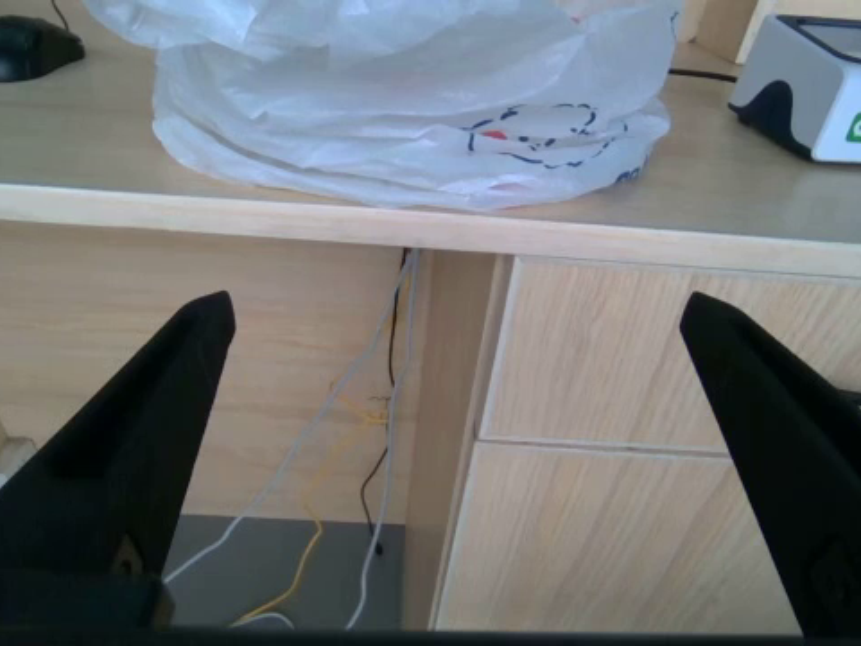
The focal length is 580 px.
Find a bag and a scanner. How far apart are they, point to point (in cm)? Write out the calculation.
Bag: at (404, 90), depth ≈ 23.3 cm
Scanner: at (860, 90), depth ≈ 33.2 cm
Gap across the image ≈ 26.7 cm
Depth gap = 33.2 − 23.3 = 9.9 cm
Distance = √(gap across the image² + depth gap²) = √(26.7² + 9.9²) = 28.5 cm
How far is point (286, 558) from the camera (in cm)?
108.8
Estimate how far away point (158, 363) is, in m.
0.10
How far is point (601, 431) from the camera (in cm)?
36.4
